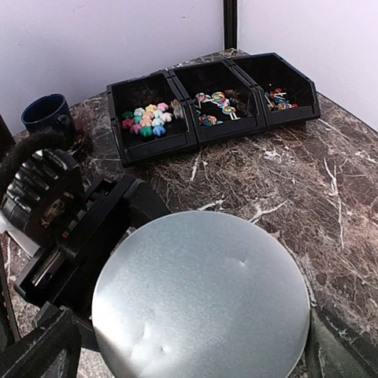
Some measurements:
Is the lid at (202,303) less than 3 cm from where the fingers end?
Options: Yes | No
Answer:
Yes
